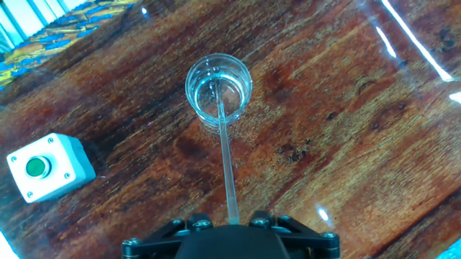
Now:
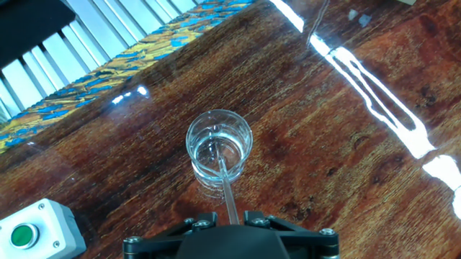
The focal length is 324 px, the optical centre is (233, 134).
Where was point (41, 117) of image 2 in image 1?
[43, 47]
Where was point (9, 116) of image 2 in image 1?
[12, 46]
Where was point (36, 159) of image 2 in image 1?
[42, 90]
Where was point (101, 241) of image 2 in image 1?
[109, 170]
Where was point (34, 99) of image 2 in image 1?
[35, 28]
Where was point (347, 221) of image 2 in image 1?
[340, 165]
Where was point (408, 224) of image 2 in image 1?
[399, 170]
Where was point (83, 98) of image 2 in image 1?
[84, 28]
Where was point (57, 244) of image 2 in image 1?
[68, 175]
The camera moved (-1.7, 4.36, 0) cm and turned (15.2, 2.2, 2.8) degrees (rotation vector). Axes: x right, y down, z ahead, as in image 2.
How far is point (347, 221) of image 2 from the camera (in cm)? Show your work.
Match in image 1: (340, 165)
Lens distortion: small
Without the rotation = (340, 165) rotated by (-15.2, -2.2, -2.8) degrees = (336, 250)
Disparity in y = 250 - 221 = 29 px
Pixels from centre = 250 - 134 = 116 px
Depth = (focal length × move down - pixels from centre × move ahead) / disparity = (324 × 4.36 - 116 × 0) / 29 = (1412.64 - 0) / 29 = 1412.64 / 29 = 48.7 cm
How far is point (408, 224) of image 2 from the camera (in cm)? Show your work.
Match in image 1: (399, 170)
Lens distortion: small
Without the rotation = (399, 170) rotated by (-15.2, -2.2, -2.8) degrees = (397, 252)
Disparity in y = 252 - 224 = 28 px
Pixels from centre = 252 - 134 = 118 px
Depth = (focal length × move down - pixels from centre × move ahead) / disparity = (324 × 4.36 - 118 × 0) / 28 = (1412.64 - 0) / 28 = 1412.64 / 28 = 50.5 cm
